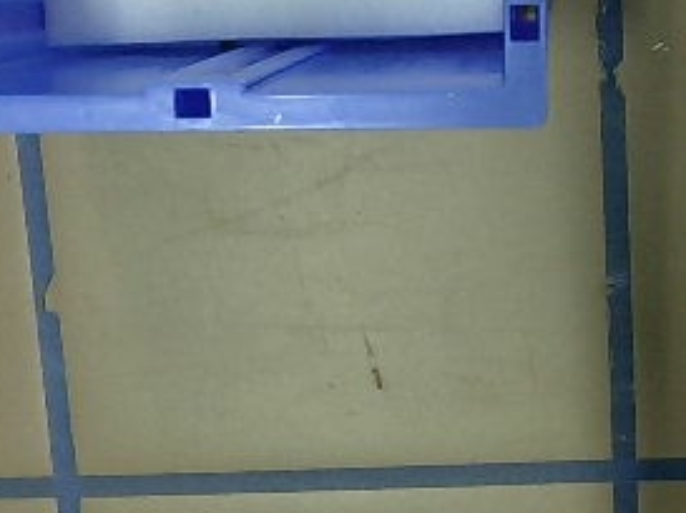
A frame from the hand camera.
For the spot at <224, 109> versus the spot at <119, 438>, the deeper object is the spot at <119, 438>.
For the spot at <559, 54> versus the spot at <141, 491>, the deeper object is the spot at <141, 491>.
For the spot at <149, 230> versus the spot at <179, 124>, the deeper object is the spot at <149, 230>.
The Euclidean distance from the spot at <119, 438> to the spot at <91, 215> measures 0.100m.
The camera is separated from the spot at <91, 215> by 0.507m.
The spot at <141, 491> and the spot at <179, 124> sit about 0.246m from each other.
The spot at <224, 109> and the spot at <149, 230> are 0.179m apart.
